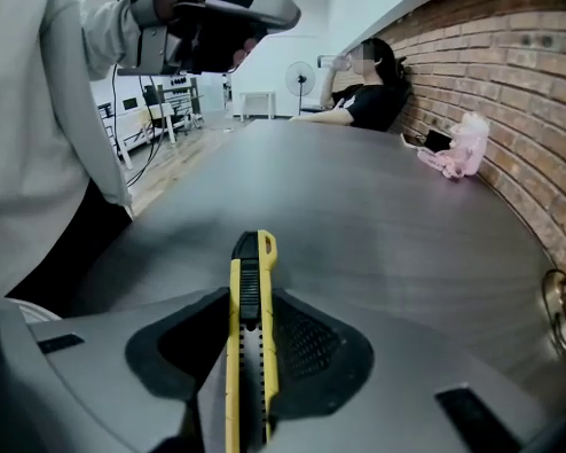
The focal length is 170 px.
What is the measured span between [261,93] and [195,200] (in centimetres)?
437.2

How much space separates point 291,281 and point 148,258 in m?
0.14

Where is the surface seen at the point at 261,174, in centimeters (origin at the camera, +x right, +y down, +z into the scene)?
(-3.5, -8.7, 28.0)

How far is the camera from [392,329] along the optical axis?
0.12 meters

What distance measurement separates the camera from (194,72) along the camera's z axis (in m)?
0.13

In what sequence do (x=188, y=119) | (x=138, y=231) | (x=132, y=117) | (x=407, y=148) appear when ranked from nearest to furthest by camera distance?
1. (x=138, y=231)
2. (x=407, y=148)
3. (x=132, y=117)
4. (x=188, y=119)

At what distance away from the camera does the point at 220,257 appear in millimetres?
159

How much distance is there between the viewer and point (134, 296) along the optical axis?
0.381ft

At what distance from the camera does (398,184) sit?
11.49 inches

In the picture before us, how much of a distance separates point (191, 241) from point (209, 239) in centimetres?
1.9

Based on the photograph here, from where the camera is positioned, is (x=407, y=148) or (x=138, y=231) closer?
(x=138, y=231)

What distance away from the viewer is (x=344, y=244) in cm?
18.3

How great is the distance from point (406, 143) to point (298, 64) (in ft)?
13.14

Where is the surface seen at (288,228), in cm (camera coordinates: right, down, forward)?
(0.6, 0.3, 19.5)

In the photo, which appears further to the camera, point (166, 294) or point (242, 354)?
point (166, 294)

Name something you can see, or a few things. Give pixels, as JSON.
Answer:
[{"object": "slim yellow-and-black plastic utility knife", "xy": [246, 367]}]

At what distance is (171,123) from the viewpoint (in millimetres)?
2454

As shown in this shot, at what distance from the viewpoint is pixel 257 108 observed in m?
3.60
